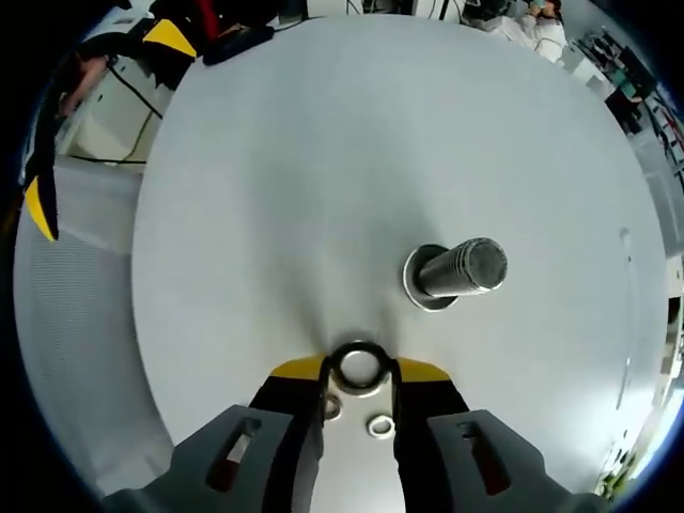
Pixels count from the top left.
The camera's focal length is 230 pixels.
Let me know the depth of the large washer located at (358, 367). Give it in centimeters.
About 12 cm.
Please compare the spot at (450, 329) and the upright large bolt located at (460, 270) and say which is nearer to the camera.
The upright large bolt located at (460, 270) is closer.
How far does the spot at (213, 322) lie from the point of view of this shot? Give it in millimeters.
Estimated at 129 mm.
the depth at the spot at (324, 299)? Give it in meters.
0.13 m from the camera.
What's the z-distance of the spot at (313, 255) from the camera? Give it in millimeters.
About 134 mm from the camera.
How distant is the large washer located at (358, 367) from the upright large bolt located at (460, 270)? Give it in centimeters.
approx 8 cm
